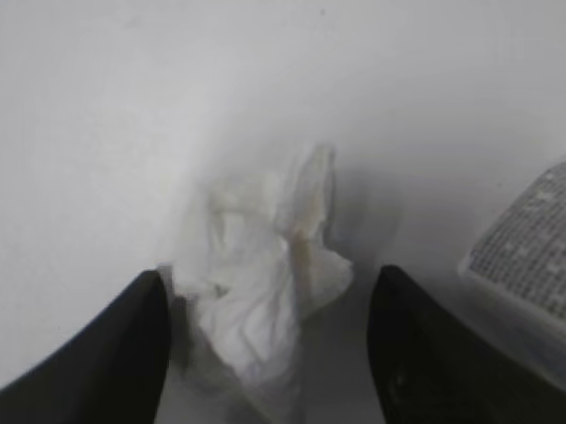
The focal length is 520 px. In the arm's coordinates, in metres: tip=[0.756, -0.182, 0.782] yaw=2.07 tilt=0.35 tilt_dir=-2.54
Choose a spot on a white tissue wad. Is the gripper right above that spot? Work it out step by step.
White tissue wad: pixel (231, 292)
Going straight down, the gripper lands at: (269, 314)
Gap right in the picture ≈ -0.008 m
Gap up in the picture ≈ 0.009 m
Picture right, in the arm's axes = (cos(yaw), sin(yaw)) = (cos(2.07), sin(2.07)) = (-0.479, 0.878)
Picture up, in the arm's axes = (-sin(yaw), cos(yaw)) = (-0.878, -0.479)
Move = gap right × picture right + gap up × picture up = -0.008 × (-0.479, 0.878) + 0.009 × (-0.878, -0.479) = (-0.004, -0.011) m
Goal = tip + move = (0.756, -0.182) + (-0.004, -0.011) = (0.752, -0.193) m
Distance to move = √((-0.004)² + (-0.011)²) = 0.012 m
Lined up (within 0.02 m)? 0.012 < 0.02, so yes
